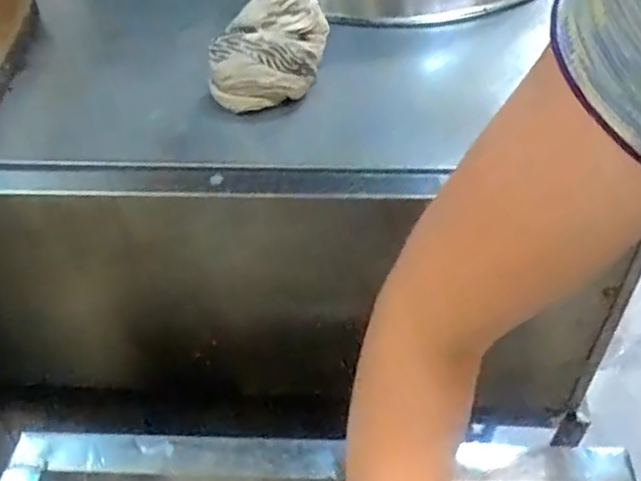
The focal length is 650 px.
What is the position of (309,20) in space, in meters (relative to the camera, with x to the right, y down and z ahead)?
(-0.008, -0.157, 0.468)

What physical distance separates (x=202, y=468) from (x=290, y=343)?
0.977ft

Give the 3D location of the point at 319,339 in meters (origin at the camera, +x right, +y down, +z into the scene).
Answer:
(-0.001, 0.118, 0.776)

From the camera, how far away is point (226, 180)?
1.408 feet

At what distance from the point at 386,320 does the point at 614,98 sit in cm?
16.1

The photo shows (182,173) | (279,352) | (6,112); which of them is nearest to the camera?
(182,173)

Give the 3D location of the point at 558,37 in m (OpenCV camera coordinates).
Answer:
(0.084, -0.072, 0.233)

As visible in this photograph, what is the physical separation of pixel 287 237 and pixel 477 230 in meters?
0.402

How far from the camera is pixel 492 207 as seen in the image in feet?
0.994

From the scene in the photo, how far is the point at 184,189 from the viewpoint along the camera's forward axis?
43.0 cm

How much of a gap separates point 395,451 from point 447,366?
6.1 centimetres

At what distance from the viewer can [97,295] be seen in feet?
2.159

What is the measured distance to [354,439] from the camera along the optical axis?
0.376m

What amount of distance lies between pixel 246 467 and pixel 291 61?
11.57 inches

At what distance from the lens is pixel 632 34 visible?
0.208 metres

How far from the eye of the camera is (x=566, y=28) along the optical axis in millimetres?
232

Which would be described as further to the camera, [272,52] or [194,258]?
[194,258]

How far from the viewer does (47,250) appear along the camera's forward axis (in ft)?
1.966

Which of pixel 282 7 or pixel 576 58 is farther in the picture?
pixel 282 7

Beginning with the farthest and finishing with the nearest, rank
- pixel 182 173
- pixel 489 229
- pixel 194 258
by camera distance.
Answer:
1. pixel 194 258
2. pixel 182 173
3. pixel 489 229

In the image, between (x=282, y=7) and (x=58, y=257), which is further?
(x=58, y=257)

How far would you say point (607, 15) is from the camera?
0.702 ft

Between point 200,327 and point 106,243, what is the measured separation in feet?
0.525
